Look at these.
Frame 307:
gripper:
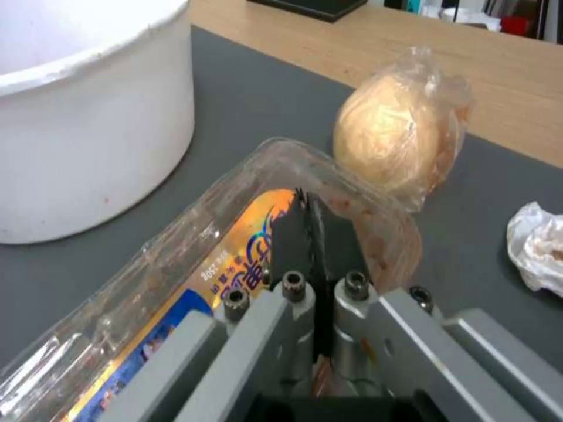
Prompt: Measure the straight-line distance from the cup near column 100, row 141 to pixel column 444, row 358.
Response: 19.2 cm.

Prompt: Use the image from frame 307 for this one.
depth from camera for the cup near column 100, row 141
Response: 17.4 cm.

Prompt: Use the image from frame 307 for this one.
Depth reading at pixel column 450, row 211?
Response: 20.4 cm.

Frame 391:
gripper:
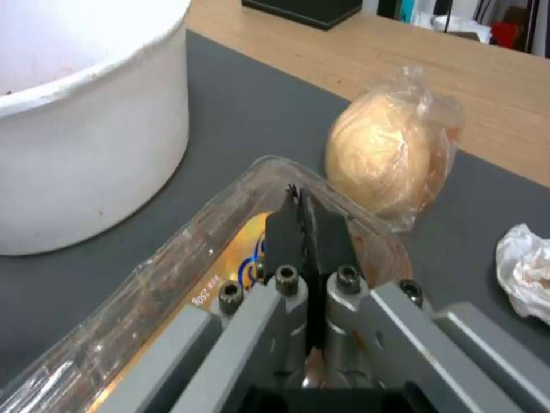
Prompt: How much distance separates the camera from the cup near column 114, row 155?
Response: 18.2 cm.

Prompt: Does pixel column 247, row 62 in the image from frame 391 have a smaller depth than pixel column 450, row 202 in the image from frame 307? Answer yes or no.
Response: No.

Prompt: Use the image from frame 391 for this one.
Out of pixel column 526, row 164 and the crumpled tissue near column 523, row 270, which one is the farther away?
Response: Pixel column 526, row 164.

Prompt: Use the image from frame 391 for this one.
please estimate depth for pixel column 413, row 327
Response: 7.1 cm.

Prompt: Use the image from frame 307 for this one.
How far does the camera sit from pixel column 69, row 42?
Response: 28.9 cm.

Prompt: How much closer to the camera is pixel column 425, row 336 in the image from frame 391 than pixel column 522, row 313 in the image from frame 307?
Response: 8.8 cm.

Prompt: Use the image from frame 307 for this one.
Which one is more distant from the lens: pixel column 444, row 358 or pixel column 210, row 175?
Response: Pixel column 210, row 175.

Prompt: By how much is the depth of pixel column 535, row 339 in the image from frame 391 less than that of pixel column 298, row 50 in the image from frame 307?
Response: 24.1 cm.

